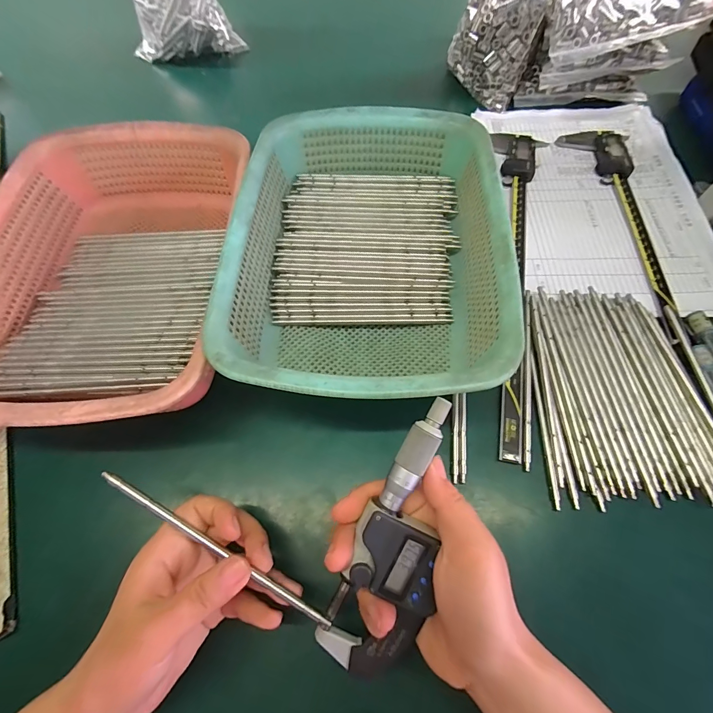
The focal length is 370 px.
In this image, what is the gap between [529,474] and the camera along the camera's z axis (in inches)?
11.09

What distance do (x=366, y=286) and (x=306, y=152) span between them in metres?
0.164

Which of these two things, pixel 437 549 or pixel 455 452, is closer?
pixel 437 549

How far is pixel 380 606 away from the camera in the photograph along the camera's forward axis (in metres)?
0.196

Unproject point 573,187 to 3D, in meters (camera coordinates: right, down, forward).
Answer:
(0.237, -0.184, 0.402)

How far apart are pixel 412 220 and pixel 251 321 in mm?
189

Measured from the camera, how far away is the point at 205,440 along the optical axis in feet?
0.990

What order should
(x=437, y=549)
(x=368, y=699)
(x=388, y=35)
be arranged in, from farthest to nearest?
(x=388, y=35) → (x=368, y=699) → (x=437, y=549)

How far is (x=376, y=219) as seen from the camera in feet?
1.230

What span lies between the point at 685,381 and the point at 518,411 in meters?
0.139

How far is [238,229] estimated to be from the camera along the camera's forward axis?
0.993 ft

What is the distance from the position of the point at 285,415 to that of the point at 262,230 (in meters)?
0.170

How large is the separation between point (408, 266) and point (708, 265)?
284mm

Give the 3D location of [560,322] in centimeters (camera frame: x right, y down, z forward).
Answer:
(17.8, -3.0, 32.2)

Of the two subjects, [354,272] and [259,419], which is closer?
[259,419]

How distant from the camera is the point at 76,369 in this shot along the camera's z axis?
0.286 meters

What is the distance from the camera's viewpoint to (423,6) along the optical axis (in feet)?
2.620

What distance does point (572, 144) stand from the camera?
0.426 metres

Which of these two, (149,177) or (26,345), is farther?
(149,177)

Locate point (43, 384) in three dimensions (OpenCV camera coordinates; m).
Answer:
(-0.238, 0.021, 0.280)

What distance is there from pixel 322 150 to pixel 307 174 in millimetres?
28

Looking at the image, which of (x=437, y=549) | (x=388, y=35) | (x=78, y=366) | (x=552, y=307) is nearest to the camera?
(x=437, y=549)

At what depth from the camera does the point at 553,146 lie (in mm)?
428
